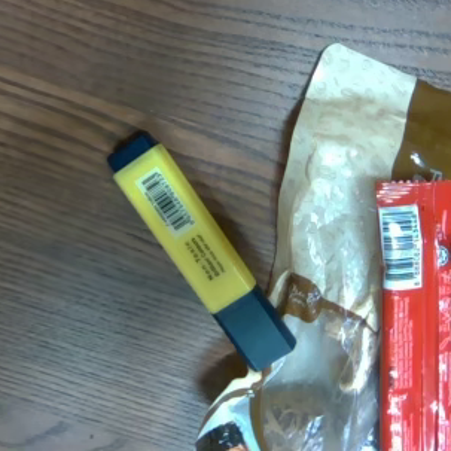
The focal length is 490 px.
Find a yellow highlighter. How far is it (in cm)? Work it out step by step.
Location: (151, 180)
Edge pixels: (126, 143), (274, 360)
Size in pixels = sqrt((274 - 126)^2 + (360 - 143)^2) = 263 px
Real size ≈ 11.6 cm
Distance = focal length * real size / size in pixels = 490 * 11.6 / 263 = 21.6 cm
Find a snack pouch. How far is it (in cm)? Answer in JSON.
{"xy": [386, 128], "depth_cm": 20.2}
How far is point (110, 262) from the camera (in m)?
0.228
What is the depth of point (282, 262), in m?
0.218
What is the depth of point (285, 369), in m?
0.222
